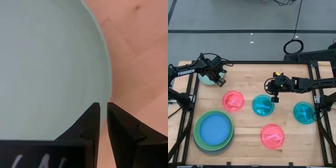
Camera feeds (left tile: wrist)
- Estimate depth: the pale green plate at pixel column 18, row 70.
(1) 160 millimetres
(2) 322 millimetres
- (1) 160 millimetres
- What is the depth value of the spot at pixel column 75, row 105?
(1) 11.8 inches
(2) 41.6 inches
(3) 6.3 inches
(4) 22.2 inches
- (3) 6.3 inches
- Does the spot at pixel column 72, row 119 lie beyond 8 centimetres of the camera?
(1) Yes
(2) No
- (1) Yes
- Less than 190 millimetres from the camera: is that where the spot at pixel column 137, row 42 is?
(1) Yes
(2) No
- (1) Yes
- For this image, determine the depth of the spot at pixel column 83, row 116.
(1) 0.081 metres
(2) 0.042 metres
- (1) 0.081 metres
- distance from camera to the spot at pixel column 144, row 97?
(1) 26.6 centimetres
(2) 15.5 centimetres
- (2) 15.5 centimetres
